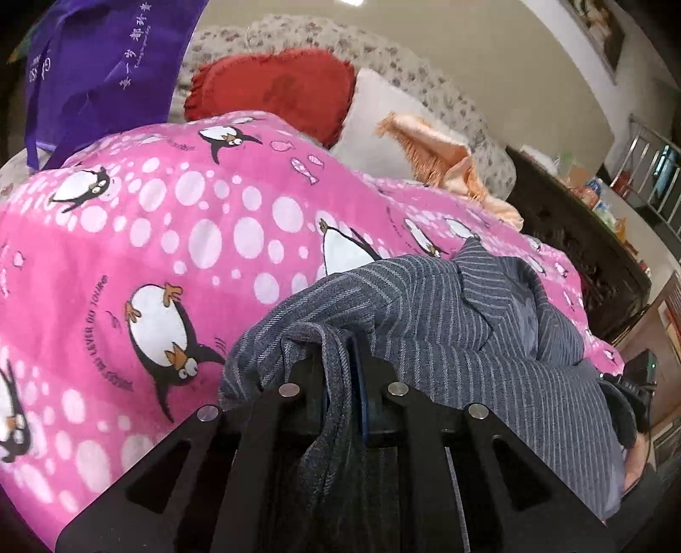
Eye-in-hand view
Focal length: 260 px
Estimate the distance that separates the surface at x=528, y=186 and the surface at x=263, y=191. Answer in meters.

approx 1.286 meters

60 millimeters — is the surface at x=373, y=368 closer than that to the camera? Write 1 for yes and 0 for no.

0

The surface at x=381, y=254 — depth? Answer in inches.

Close to 6.6 inches.

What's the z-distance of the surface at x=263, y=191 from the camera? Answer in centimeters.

About 14.6 centimeters from the camera.

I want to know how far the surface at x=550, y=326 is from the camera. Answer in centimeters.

The camera is 20.5 centimeters from the surface at x=550, y=326.

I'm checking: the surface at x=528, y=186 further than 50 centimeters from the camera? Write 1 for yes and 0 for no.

1

